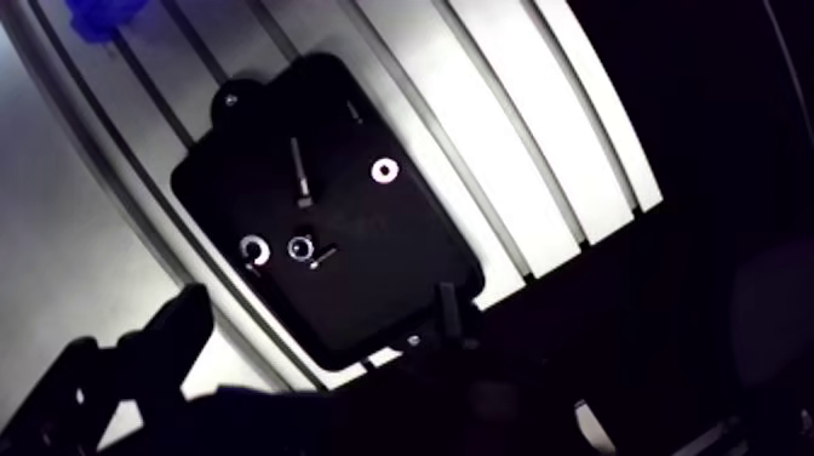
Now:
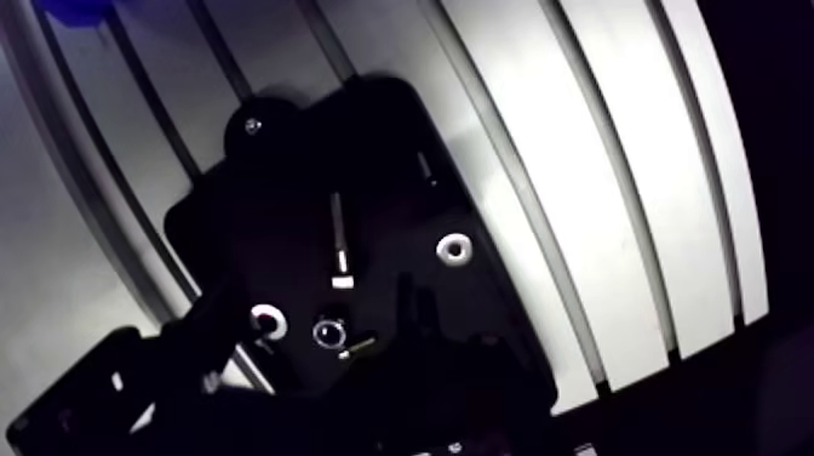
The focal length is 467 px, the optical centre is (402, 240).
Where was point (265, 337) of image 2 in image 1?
[253, 263]
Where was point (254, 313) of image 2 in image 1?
[243, 244]
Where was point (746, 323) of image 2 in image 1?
[644, 210]
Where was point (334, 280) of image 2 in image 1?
[299, 202]
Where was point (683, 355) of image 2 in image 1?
[592, 242]
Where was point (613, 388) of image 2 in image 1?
[537, 275]
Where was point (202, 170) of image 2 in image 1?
[195, 140]
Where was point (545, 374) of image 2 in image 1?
[472, 263]
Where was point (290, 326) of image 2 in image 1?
[271, 250]
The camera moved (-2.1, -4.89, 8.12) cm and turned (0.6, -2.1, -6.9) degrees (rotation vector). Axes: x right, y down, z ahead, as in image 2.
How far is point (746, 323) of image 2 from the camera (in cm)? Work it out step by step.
In image 1: (644, 210)
Lens distortion: too large to triangulate
Depth ≈ 23.3 cm
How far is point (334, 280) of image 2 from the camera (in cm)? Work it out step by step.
In image 1: (299, 202)
Lens distortion: small
Without the rotation = (299, 202) rotated by (-0.6, 2.1, 6.9) degrees = (322, 196)
Disparity in y = 196 - 280 = -84 px
Pixels from centre = 196 - 240 = -44 px
Depth = (focal length · move down - pixels from centre · move ahead) / disparity = (467 · (-4.89) - (-44) · 8.12) / (-84) = (-2283.63 - (-357.28)) / (-84) = -1926.35 / (-84) = 22.9 cm
